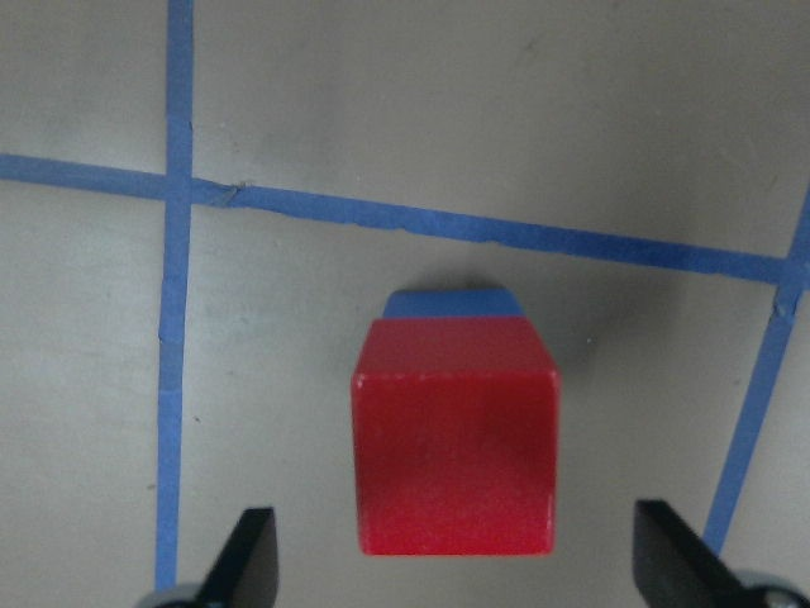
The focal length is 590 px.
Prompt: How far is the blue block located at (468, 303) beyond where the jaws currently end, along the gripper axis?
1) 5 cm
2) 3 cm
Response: 1

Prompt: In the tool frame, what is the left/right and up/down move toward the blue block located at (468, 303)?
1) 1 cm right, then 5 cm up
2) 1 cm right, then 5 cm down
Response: 1

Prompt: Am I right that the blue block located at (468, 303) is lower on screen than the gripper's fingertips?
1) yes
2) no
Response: 2

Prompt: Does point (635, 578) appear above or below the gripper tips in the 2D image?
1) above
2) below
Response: 2

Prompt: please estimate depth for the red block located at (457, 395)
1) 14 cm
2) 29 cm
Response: 1

